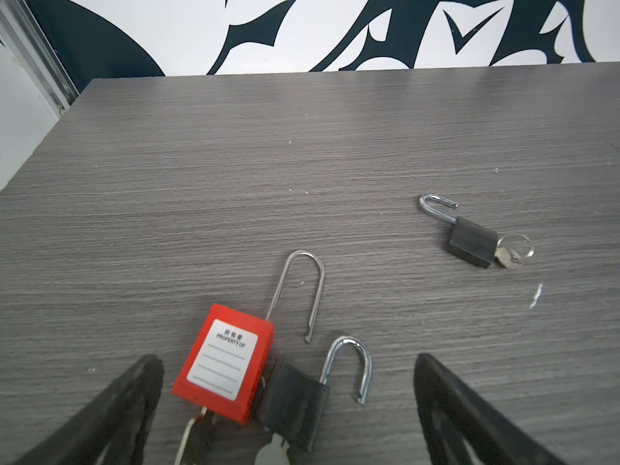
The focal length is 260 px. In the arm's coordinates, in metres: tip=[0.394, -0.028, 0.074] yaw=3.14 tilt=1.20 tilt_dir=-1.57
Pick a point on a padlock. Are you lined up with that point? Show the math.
Padlock: at (291, 407)
Where the gripper would land if lowered vertically: (283, 402)
Gap right in the picture ≈ 0.004 m
Gap up in the picture ≈ -0.003 m
Picture right, in the arm's axes = (cos(yaw), sin(yaw)) = (cos(3.14), sin(3.14)) = (-1.000, 0.002)
Picture up, in the arm's axes = (-sin(yaw), cos(yaw)) = (-0.002, -1.000)
Move = gap right × picture right + gap up × picture up = 0.004 × (-1.000, 0.002) + (-0.003) × (-0.002, -1.000) = (-0.004, 0.003) m
Target = tip + move = (0.394, -0.028) + (-0.004, 0.003) = (0.390, -0.025) m
Distance to move = √((-0.004)² + 0.003²) = 0.005 m
Lined up (within 0.02 m)? 0.005 < 0.02, so yes
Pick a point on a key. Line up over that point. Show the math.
Key: at (198, 433)
Where the gripper would land if lowered vertically: (283, 402)
Gap right in the picture ≈ -0.040 m
Gap up in the picture ≈ -0.012 m
Picture right, in the arm's axes = (cos(yaw), sin(yaw)) = (cos(3.14), sin(3.14)) = (-1.000, 0.002)
Picture up, in the arm's axes = (-sin(yaw), cos(yaw)) = (-0.002, -1.000)
Move = gap right × picture right + gap up × picture up = -0.040 × (-1.000, 0.002) + (-0.012) × (-0.002, -1.000) = (0.040, 0.012) m
Target = tip + move = (0.394, -0.028) + (0.040, 0.012) = (0.434, -0.016) m
Distance to move = √(0.040² + 0.012²) = 0.042 m
Lined up before the move (within 0.02 m)? 0.042 ≥ 0.02, so no
